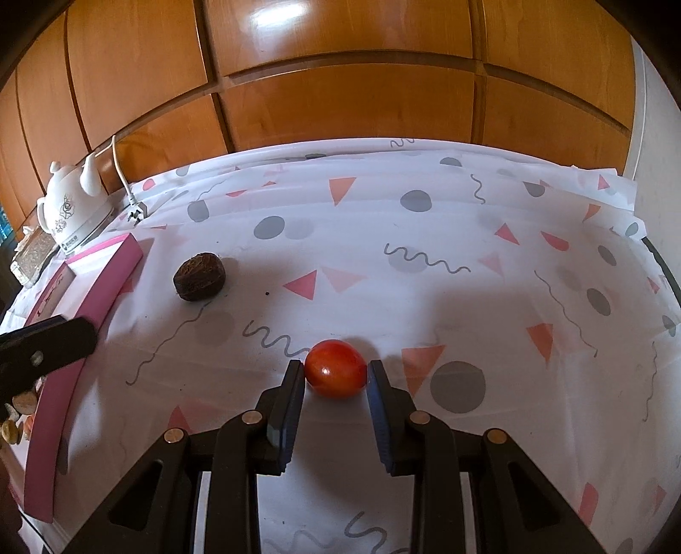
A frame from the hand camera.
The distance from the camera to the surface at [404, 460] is 6.5 cm.
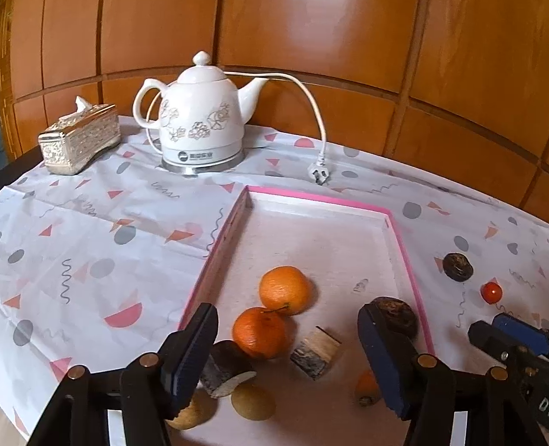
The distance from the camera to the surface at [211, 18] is 41.5 cm.
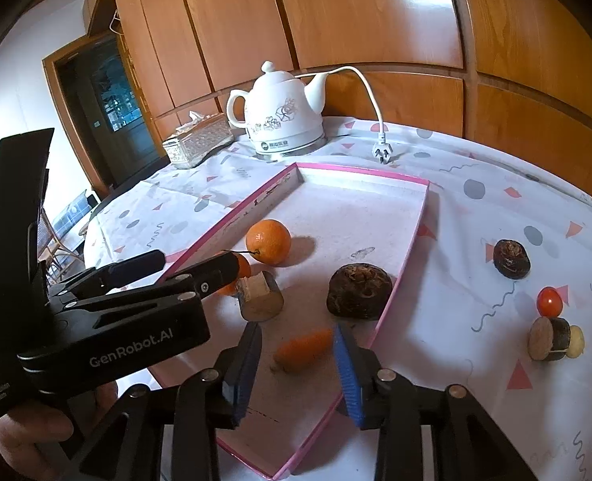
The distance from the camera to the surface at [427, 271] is 18.8 cm.
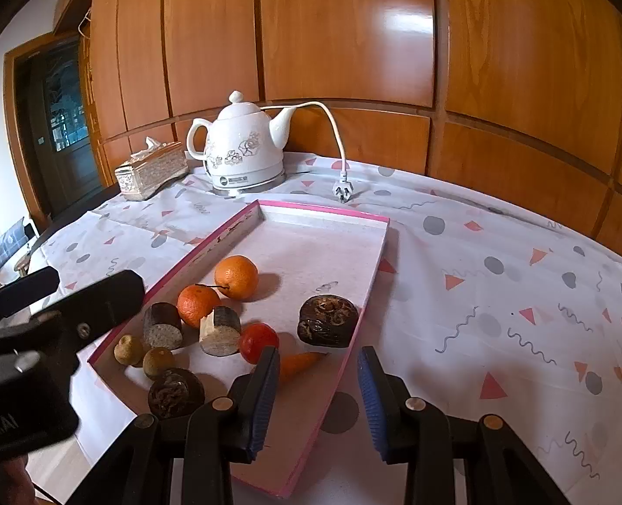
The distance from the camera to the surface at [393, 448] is 5.8 cm.
